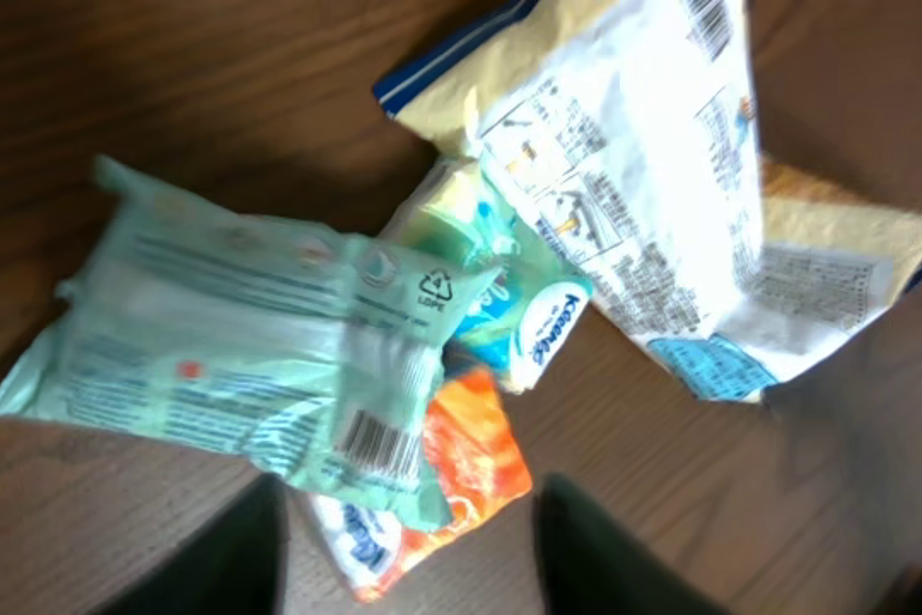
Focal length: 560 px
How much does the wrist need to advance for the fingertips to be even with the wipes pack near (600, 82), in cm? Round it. Approximately 12 centimetres.
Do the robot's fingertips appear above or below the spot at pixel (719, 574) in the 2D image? Above.
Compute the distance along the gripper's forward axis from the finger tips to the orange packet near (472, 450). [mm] Approximately 75 millimetres.
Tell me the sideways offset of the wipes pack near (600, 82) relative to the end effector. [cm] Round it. 6 centimetres right.
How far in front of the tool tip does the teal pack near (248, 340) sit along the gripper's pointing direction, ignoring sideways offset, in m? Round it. Approximately 0.05 metres.
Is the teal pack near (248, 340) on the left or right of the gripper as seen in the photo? Left.
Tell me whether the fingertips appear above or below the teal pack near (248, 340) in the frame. Below.
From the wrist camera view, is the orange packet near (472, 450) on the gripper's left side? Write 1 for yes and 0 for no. 0
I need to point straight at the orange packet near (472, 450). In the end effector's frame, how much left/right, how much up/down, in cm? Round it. 2 centimetres right; 5 centimetres down.
